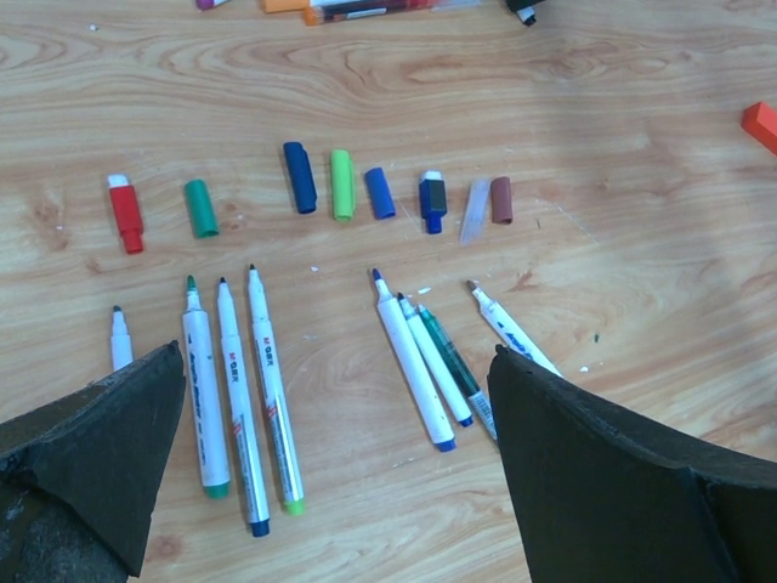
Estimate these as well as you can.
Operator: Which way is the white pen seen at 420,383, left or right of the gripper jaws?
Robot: right
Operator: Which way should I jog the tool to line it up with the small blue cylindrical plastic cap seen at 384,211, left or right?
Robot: right
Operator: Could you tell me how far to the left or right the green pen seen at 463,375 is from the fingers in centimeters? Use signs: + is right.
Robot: 7.3
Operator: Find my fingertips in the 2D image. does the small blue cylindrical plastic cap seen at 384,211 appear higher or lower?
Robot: higher
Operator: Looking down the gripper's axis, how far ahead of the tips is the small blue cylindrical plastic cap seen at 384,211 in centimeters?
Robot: 15.9
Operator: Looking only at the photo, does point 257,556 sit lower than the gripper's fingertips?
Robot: yes
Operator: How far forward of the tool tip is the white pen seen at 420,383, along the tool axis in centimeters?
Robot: 7.0
